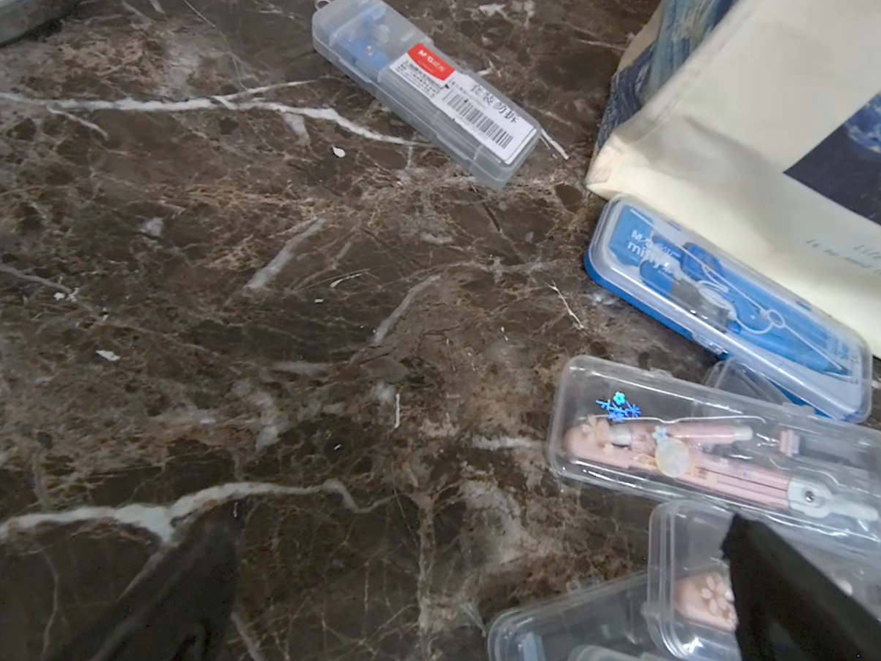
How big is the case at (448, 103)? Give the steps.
Physical size ≈ 12.6 cm
Edges: (325, 5), (522, 162)
Size in the image = √((522 - 325)² + (162 - 5)²) = 252 px
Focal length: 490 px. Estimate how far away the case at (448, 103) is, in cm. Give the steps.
Depth = focal length · physical size / size in the image = 490 · 12.6 / 252 = 24.5 cm
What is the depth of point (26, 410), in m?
0.16
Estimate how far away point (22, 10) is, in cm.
20.9
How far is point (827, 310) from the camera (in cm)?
27.1
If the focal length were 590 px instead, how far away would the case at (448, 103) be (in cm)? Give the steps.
Depth = focal length · physical size / size in the image = 590 · 12.6 / 252 = 29.5 cm
